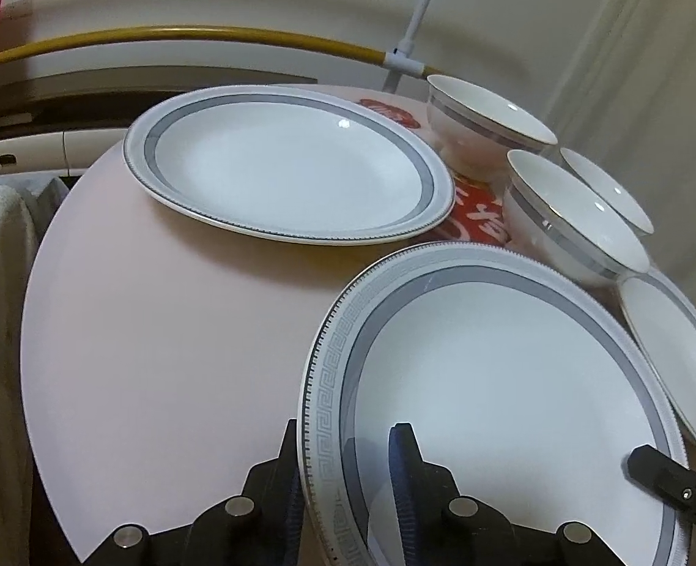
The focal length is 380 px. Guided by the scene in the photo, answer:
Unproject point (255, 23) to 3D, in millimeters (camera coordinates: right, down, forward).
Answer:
(-340, -1004, 1164)

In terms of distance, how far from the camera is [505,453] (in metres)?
0.134

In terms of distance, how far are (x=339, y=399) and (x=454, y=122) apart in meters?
0.250

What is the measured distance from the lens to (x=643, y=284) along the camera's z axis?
272mm

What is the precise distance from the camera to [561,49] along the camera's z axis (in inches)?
48.35

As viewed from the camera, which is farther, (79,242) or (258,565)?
(79,242)

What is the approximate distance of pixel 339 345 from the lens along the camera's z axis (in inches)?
4.44

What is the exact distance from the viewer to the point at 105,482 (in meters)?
0.092

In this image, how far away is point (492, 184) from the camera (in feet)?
1.065

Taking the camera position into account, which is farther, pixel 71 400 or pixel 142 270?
pixel 142 270

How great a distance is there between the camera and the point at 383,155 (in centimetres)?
25.5

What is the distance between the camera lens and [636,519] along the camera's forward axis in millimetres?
113

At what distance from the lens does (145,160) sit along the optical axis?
0.591 feet

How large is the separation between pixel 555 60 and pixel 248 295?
69.83 inches

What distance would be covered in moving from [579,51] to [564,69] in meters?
0.124

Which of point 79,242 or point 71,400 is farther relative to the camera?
point 79,242

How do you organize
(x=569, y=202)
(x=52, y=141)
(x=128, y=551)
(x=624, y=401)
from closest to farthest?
1. (x=128, y=551)
2. (x=624, y=401)
3. (x=569, y=202)
4. (x=52, y=141)

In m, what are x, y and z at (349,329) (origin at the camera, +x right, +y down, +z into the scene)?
(0.000, 0.015, 0.119)

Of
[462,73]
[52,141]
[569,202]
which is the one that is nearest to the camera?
[569,202]

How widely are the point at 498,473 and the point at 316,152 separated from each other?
0.225 meters

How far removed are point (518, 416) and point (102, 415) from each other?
0.169 m

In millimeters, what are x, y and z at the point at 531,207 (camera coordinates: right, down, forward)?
(98, -44, 186)

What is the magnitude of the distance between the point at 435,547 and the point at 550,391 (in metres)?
0.125
